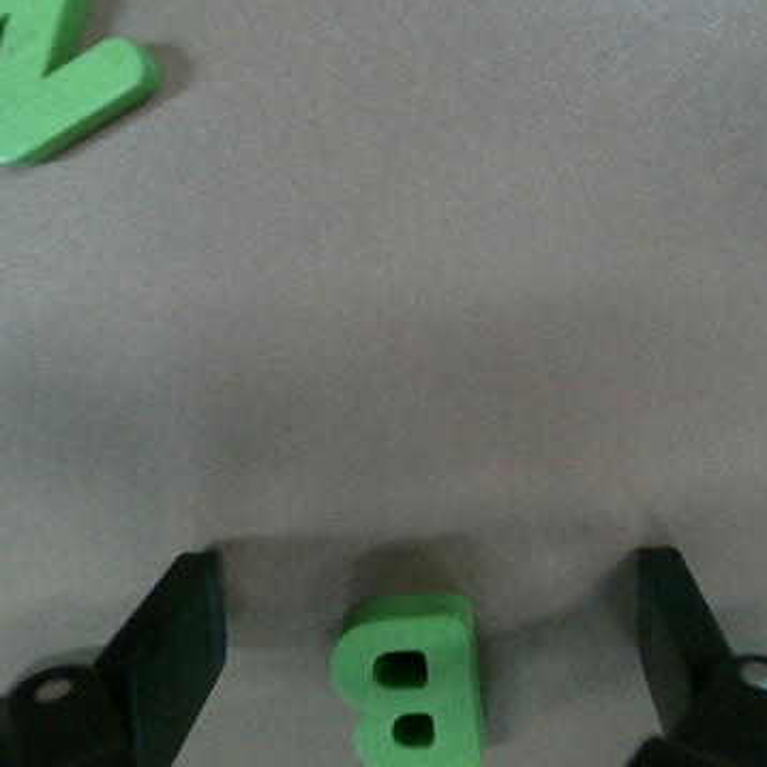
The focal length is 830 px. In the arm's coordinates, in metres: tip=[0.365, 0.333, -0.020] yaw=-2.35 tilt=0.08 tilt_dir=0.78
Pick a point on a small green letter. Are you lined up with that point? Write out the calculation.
Small green letter: at (405, 667)
Where the gripper would land: (430, 575)
Offset right in the image ≈ -0.002 m
Offset up in the image ≈ -0.009 m
Image right, in the arm's axes = (cos(yaw), sin(yaw)) = (cos(-2.35), sin(-2.35)) = (-0.703, -0.711)
Image up, in the arm's axes = (-sin(yaw), cos(yaw)) = (0.711, -0.703)
Move = offset right · image right + offset up · image up = -0.002 · (-0.703, -0.711) + (-0.009) · (0.711, -0.703) = (-0.005, 0.008) m
Goal = tip + move = (0.365, 0.333) + (-0.005, 0.008) = (0.360, 0.341) m
Length of the move = √((-0.005)² + 0.008²) = 0.009 m
Lined up (within 0.02 m)? 0.009 < 0.02, so yes
